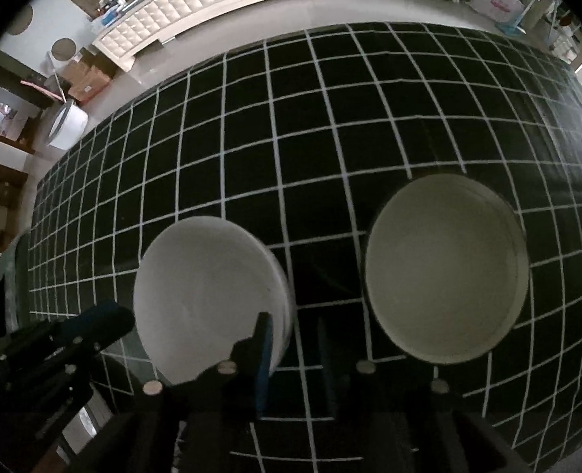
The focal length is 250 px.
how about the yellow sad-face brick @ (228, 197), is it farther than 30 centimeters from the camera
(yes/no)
I can't find the yellow sad-face brick in this picture.
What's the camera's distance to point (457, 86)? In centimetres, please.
roughly 17.2 centimeters
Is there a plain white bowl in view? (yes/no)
yes
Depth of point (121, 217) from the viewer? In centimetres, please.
roughly 23.6 centimeters
